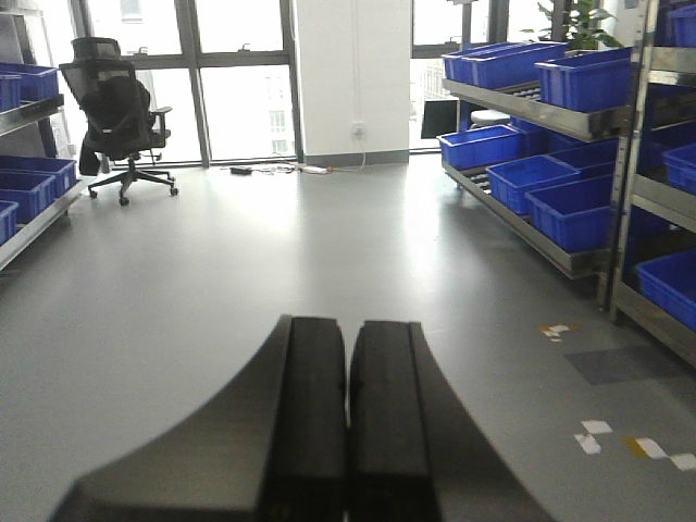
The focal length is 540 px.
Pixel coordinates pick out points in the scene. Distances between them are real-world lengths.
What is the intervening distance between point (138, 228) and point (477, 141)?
213.3 centimetres

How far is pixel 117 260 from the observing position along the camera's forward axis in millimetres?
2794

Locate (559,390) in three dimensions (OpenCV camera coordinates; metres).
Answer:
(0.676, 0.458, 1.611)

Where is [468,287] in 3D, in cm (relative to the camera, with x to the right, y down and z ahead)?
(57.3, 21.2, 227.8)

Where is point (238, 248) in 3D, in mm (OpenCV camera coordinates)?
(-503, 58, 2857)

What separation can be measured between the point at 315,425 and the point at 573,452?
152.9 cm

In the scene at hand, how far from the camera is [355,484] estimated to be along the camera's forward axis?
0.240 feet

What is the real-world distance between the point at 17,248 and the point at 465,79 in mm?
2486

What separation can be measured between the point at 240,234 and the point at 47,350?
126.4 centimetres

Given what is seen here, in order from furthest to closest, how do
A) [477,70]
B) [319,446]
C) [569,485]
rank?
1. [477,70]
2. [569,485]
3. [319,446]

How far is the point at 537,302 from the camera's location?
2127 mm

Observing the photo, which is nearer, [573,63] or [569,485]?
[569,485]

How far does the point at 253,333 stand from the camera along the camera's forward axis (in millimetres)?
2019

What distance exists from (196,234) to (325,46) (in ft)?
6.631

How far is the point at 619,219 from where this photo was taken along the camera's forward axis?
6.152 feet

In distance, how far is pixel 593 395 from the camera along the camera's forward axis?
1586 mm

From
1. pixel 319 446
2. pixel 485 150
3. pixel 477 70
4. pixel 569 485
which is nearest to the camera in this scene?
pixel 319 446

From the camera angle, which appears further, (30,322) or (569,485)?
(30,322)

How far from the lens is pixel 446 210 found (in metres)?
3.262

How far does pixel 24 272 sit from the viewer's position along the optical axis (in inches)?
106.65

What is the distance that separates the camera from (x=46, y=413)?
1.659m

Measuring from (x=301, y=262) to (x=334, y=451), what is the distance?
256.2 centimetres

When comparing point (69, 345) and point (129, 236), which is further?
point (129, 236)
